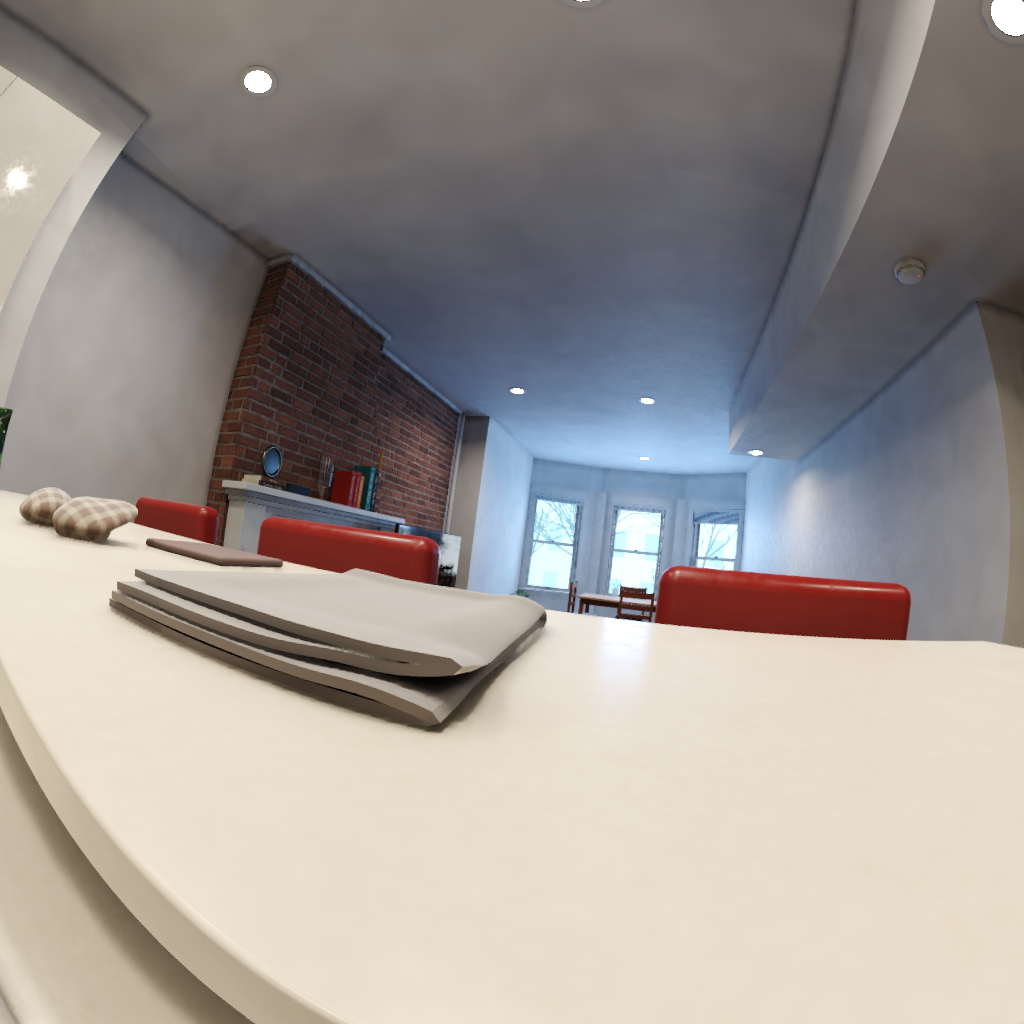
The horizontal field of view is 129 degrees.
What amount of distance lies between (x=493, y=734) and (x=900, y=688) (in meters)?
0.260

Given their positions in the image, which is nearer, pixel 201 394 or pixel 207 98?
pixel 207 98

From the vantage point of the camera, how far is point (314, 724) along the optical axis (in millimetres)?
122

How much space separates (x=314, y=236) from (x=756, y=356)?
3067 millimetres

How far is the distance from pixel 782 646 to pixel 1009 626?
167.4 cm

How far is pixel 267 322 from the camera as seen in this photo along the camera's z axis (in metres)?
2.308

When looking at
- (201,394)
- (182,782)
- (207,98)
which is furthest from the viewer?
(201,394)

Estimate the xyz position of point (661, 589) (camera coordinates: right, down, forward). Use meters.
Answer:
(0.217, 0.113, 0.631)

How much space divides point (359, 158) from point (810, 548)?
13.821 ft

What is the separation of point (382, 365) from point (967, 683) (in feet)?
13.732

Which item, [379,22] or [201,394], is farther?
[201,394]

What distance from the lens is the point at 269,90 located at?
1077mm

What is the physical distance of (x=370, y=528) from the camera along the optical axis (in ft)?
11.104

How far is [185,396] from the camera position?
2025 millimetres

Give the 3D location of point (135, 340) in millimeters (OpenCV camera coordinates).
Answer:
(-1923, -876, 1643)

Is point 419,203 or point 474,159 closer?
point 474,159

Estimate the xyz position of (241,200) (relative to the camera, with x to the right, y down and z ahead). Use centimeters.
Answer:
(-148.0, -170.4, 176.4)

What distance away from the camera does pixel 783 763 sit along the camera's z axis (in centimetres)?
11.8

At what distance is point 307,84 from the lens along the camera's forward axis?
1092 millimetres

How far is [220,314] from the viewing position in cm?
214.2

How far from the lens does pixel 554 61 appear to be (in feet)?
3.370

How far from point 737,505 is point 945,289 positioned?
571.3 centimetres

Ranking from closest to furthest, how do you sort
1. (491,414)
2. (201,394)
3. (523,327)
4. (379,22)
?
(379,22), (201,394), (523,327), (491,414)
